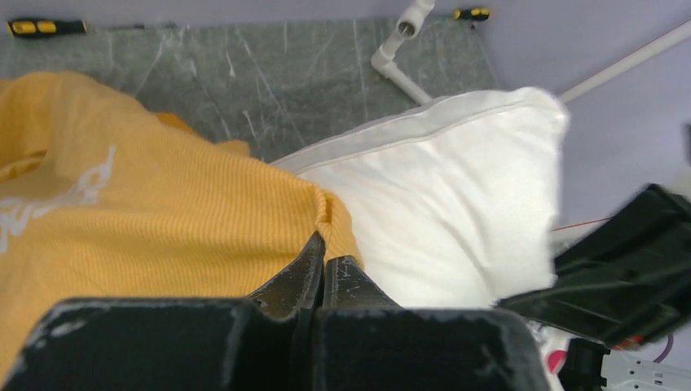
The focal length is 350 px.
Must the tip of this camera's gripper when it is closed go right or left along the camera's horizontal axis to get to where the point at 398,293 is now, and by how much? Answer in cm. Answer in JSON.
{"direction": "right", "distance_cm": 3.5}

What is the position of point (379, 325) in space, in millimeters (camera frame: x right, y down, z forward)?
(3, 12, 33)

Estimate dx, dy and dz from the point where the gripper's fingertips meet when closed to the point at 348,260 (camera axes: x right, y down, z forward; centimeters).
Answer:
(0.7, 0.2, -4.0)

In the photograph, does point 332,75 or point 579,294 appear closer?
point 579,294

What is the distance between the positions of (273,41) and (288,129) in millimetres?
169

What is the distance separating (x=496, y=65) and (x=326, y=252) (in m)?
0.910

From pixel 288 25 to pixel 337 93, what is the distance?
0.504 ft

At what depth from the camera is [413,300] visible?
0.192 meters

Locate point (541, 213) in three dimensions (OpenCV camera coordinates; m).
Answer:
(0.115, 0.009, 0.204)

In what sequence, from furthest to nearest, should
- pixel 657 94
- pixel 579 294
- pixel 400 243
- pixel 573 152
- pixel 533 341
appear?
pixel 573 152 > pixel 657 94 > pixel 579 294 > pixel 400 243 > pixel 533 341

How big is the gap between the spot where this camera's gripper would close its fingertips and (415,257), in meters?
0.068

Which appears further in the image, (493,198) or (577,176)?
(577,176)

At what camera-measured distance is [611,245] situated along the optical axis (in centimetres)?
22.6

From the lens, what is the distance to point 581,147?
0.763 meters

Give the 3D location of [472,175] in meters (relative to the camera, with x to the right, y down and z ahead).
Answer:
(0.074, -0.013, 0.204)

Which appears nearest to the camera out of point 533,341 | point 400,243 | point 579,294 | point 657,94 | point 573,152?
point 533,341

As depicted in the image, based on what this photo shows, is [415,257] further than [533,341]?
Yes

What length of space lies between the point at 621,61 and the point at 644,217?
60.3 centimetres

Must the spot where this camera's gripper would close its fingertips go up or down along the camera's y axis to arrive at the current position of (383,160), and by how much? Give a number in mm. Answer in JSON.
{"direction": "up", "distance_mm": 39}

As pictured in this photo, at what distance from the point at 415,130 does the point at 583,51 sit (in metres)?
0.716

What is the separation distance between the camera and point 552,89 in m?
0.785

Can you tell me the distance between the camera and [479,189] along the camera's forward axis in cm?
20.3

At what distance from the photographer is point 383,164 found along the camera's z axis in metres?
0.204

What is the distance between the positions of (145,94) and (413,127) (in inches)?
18.25

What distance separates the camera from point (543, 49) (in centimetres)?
77.8

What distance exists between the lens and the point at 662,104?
2.055 feet

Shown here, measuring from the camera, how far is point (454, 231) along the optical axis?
20.3 cm
